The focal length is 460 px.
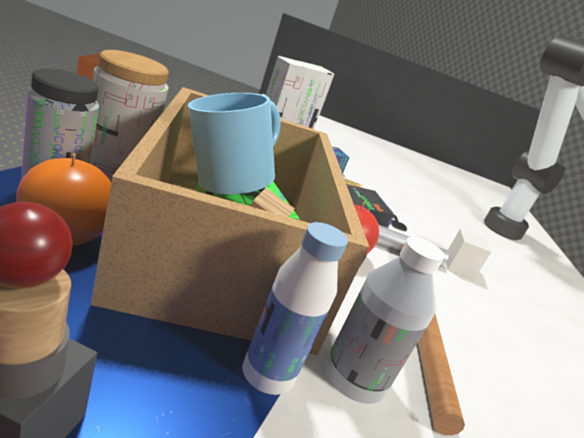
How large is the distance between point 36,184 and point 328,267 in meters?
0.261

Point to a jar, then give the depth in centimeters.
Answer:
(125,105), 49.8 centimeters

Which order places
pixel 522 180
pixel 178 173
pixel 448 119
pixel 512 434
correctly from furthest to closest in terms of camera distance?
pixel 448 119 → pixel 522 180 → pixel 178 173 → pixel 512 434

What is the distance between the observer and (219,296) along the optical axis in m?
0.379

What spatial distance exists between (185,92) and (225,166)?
18.0 cm

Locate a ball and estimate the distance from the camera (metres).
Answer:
(31,244), 0.196 metres

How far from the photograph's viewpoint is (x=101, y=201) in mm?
410

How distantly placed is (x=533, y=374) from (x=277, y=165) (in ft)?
1.305

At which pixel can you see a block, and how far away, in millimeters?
(467,254), 646 millimeters

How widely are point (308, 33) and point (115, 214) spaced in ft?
3.197

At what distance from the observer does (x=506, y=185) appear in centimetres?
125.3

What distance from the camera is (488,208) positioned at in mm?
1010

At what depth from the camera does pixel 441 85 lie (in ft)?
3.856

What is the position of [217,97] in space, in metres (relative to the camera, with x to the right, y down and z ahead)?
(-0.080, -0.131, 0.490)

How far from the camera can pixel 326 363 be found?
401 millimetres

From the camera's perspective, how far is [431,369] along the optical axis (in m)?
0.418

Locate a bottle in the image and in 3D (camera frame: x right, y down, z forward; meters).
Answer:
(295, 311), at (0.002, 0.065, 0.322)

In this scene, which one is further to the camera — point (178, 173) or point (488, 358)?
point (178, 173)

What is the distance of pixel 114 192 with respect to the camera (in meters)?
0.331

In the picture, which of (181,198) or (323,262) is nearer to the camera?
(323,262)

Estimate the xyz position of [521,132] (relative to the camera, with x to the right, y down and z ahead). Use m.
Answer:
(0.599, -0.226, 1.191)
